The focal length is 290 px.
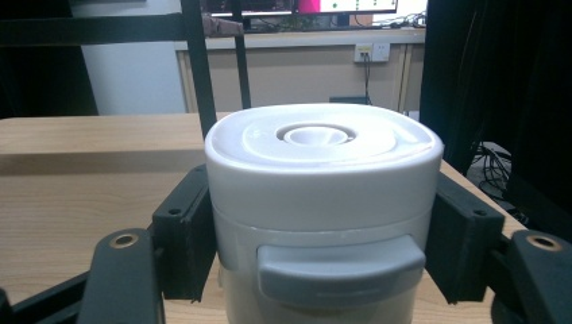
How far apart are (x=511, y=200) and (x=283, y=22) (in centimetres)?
152.7

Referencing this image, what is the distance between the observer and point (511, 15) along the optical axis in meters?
1.154

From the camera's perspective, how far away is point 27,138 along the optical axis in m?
0.519

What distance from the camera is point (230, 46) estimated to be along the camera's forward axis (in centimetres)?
154.7

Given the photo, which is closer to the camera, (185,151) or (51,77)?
(185,151)

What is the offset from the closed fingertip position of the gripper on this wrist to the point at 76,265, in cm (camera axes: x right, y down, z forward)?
(-16.3, 7.0, 10.2)

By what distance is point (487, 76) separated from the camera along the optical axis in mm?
1233

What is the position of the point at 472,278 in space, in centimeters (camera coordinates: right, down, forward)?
(4.7, 2.9, 7.3)

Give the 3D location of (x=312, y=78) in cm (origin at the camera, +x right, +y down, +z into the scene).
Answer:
(14.6, -45.1, 159.8)

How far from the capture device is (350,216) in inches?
2.47

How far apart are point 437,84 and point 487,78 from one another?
0.626 feet

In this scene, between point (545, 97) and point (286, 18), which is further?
point (286, 18)

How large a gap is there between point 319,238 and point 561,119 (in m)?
1.409

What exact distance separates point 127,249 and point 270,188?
3.3 cm

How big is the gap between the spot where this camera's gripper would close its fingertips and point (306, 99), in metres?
1.579

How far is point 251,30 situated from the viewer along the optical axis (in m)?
1.742

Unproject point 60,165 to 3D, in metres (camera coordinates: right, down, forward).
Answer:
(-0.308, 0.005, 0.398)

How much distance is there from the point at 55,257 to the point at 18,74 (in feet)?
5.444

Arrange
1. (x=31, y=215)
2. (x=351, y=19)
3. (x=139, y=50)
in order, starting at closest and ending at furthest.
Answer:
(x=31, y=215), (x=139, y=50), (x=351, y=19)

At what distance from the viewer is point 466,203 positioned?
0.248ft

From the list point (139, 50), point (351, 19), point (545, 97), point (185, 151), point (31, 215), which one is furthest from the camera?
point (351, 19)

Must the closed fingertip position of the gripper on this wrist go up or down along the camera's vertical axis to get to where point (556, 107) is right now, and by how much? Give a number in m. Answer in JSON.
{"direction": "up", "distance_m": 0.205}

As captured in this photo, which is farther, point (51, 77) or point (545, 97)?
point (51, 77)

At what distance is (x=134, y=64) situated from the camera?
1582 millimetres

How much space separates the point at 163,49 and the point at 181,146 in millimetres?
1329

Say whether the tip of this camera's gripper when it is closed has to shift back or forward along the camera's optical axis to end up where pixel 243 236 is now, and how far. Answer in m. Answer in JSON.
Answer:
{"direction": "back", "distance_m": 0.044}

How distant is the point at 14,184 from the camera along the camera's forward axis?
34.6 centimetres
